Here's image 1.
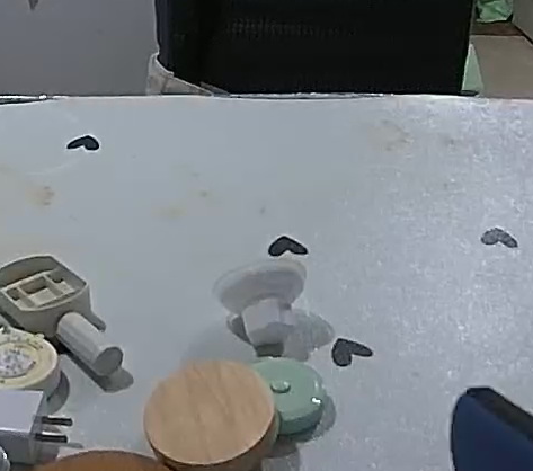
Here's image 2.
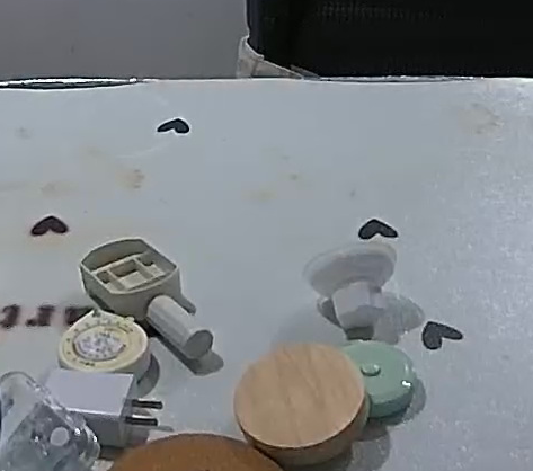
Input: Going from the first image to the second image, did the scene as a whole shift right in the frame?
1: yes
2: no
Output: 1
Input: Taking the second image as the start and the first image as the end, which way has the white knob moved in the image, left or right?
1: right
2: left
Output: 2
